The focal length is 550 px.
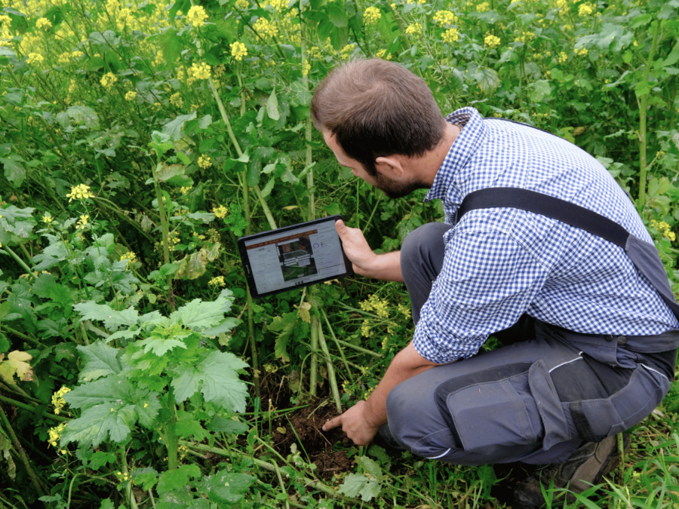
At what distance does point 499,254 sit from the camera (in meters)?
1.48

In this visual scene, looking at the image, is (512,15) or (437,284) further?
(512,15)

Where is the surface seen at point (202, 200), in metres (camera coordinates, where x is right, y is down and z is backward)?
(-0.55, -0.22, -2.18)

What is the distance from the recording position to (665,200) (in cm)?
239

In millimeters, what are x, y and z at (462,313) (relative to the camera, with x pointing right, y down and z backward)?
(358, 172, -1600)

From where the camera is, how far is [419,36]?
7.63ft

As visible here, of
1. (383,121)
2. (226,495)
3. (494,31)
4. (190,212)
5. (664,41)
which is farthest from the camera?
(494,31)

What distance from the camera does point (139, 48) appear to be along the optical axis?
9.76ft

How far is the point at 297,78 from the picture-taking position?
2097 millimetres

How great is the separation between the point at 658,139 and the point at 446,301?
5.93 feet

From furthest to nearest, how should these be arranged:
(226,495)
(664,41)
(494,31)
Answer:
(494,31) > (664,41) > (226,495)

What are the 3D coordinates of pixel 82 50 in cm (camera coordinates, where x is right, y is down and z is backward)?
(-117, -93, -249)

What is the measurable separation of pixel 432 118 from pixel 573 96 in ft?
5.87

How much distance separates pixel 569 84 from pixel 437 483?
2107 mm

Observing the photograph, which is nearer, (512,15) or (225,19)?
(225,19)

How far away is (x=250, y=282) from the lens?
2.03 meters

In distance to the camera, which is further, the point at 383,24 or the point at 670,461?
the point at 383,24

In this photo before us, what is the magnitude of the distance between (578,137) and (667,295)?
156 cm

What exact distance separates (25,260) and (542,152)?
2.05m

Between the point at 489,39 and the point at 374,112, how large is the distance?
3.55ft

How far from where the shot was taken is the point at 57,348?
5.72ft

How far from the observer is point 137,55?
2699mm

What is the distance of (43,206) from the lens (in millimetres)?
2492
